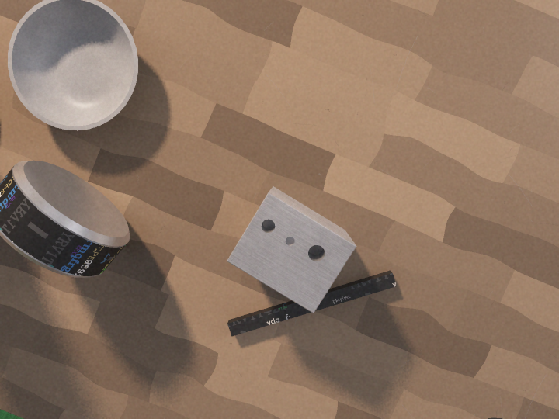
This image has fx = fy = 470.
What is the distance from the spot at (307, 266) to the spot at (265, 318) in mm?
84mm

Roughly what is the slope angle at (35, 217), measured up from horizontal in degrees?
1 degree

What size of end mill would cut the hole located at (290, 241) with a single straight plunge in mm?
6mm

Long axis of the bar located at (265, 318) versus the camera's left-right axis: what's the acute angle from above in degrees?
18 degrees

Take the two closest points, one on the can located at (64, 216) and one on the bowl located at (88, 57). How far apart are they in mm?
25mm

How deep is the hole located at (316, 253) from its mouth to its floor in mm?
20mm

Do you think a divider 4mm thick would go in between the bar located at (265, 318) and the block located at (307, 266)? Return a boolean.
True

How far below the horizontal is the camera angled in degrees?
84 degrees

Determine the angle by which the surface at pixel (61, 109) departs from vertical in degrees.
43 degrees

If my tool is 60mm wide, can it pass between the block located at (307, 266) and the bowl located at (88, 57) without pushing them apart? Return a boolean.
True

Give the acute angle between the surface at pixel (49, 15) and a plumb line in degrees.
32 degrees

